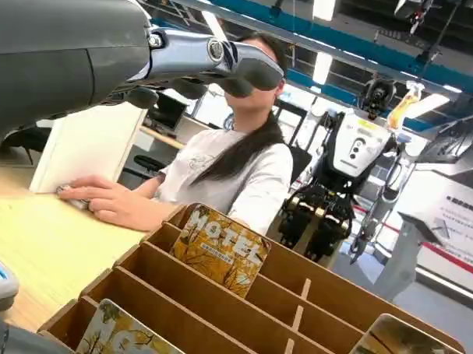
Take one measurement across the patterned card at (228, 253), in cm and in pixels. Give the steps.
Physical span: about 5.4 cm
Endpoints: (183, 229), (259, 270)
Span in the image = sqrt((259 - 183)^2 + (270 - 229)^2) = 86 px
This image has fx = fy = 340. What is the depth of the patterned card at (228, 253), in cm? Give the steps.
Distance = focal length * physical span / span in the image = 340 * 5.4 / 86 = 21.3 cm
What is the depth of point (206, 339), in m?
0.16
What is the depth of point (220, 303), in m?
0.19
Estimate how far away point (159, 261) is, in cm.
19.9
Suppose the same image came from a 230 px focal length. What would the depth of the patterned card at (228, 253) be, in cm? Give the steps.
Distance = focal length * physical span / span in the image = 230 * 5.4 / 86 = 14.4 cm
